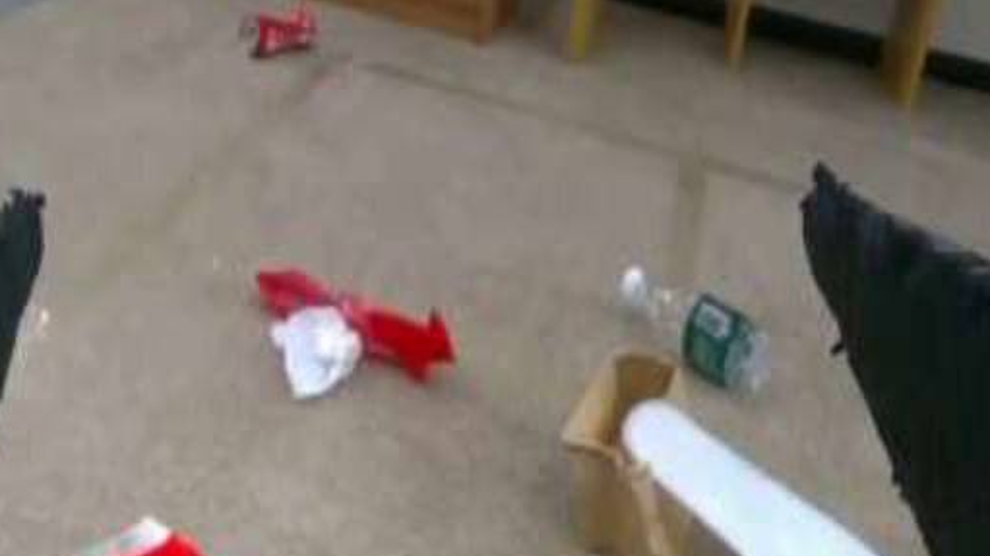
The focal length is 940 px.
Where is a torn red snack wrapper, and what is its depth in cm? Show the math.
Position in the image: (394, 338)
Endpoints: (262, 271), (455, 358)
Size in pixels = sqrt((455 - 262)**2 + (358 - 271)**2) = 212 px
True size ~ 22.2 cm
Distance = focal length * true size / size in pixels = 940 * 22.2 / 212 = 98.4 cm
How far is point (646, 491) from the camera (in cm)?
77.2
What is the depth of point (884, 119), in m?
1.73
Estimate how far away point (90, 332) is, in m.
0.95
